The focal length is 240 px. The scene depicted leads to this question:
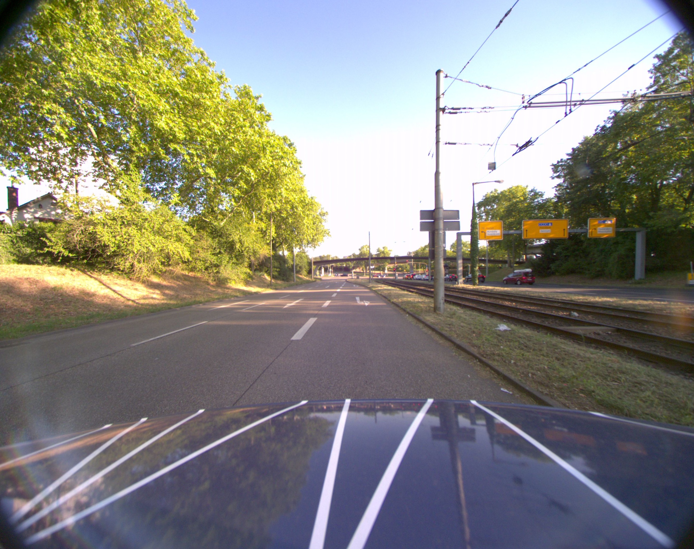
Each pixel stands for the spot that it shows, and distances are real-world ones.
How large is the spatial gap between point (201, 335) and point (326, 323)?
3.82 m

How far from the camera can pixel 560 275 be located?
3712cm

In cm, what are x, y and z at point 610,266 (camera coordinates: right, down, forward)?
(3181, -131, 2952)

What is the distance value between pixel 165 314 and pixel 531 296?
790 inches

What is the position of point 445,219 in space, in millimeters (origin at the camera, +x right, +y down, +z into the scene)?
(3336, -1965, 8379)

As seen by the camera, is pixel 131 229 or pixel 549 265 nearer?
pixel 131 229

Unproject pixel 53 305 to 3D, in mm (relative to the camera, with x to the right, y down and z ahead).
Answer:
(-12432, 1196, 10263)

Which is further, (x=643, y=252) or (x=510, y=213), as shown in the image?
(x=510, y=213)

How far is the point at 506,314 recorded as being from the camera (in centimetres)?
966

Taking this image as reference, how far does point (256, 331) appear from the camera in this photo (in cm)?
758

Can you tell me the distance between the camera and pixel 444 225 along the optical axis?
834cm

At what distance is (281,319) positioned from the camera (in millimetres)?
9462

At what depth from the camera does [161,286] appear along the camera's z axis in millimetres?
16921

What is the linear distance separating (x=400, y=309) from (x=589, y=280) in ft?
116

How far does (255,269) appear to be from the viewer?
40143mm

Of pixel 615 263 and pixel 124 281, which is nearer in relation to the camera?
pixel 124 281

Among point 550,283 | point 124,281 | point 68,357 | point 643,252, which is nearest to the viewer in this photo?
point 68,357

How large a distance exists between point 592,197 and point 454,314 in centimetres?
3685

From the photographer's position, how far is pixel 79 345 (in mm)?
6575

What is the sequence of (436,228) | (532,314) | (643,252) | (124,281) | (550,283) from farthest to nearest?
1. (550,283)
2. (643,252)
3. (124,281)
4. (532,314)
5. (436,228)

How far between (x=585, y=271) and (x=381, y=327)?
38961mm

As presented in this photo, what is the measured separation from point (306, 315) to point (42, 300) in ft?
36.9

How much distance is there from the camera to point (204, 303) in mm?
15332
